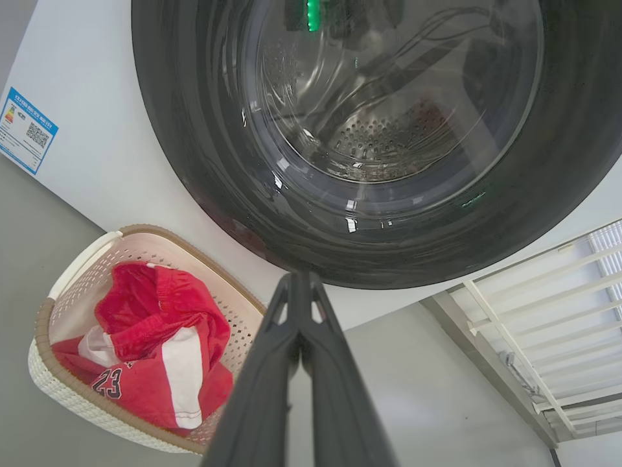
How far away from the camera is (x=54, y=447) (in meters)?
0.34

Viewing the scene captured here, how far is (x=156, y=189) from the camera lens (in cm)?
43.4

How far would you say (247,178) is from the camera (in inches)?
15.04

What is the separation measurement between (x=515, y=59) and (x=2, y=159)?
2.223 feet

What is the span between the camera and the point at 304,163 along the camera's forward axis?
414 mm

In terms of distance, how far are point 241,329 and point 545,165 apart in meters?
0.45

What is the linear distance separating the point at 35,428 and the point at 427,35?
60.6 centimetres

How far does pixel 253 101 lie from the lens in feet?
1.20

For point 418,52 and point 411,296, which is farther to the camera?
point 411,296

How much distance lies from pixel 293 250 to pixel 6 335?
0.36 meters

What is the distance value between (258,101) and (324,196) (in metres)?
0.15

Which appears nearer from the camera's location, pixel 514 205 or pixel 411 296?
pixel 514 205

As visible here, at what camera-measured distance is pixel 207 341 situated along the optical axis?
34.1 centimetres

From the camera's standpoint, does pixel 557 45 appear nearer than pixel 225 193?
Yes

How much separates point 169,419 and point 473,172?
16.73 inches

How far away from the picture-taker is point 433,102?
35.7 cm

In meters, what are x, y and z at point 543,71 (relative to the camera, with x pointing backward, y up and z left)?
(-0.292, 0.155, -0.222)

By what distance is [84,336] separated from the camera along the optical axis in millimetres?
375

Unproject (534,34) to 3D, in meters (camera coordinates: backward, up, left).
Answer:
(-0.278, 0.184, -0.206)

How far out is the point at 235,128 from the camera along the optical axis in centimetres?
35.8

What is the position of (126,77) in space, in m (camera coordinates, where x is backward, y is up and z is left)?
(-0.347, 0.178, 0.211)
